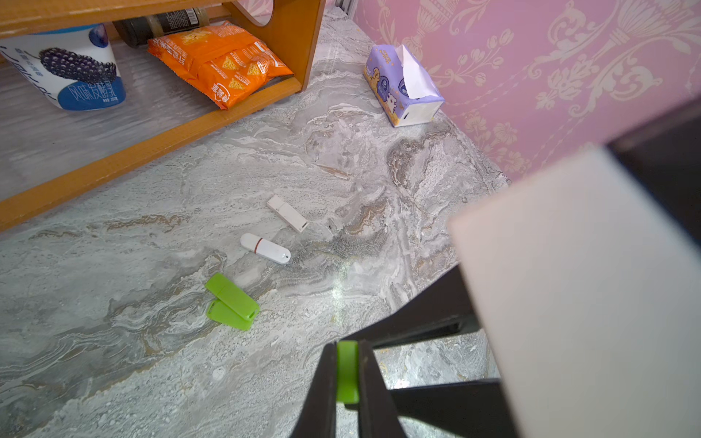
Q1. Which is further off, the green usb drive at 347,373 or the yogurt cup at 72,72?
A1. the yogurt cup

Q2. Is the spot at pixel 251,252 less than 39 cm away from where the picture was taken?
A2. yes

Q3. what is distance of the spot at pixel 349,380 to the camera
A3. about 8.4 cm

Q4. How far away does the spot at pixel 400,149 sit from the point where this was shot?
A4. about 44.0 cm

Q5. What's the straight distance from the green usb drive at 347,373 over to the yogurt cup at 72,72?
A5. about 34.3 cm

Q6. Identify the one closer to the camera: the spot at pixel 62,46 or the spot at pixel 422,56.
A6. the spot at pixel 62,46

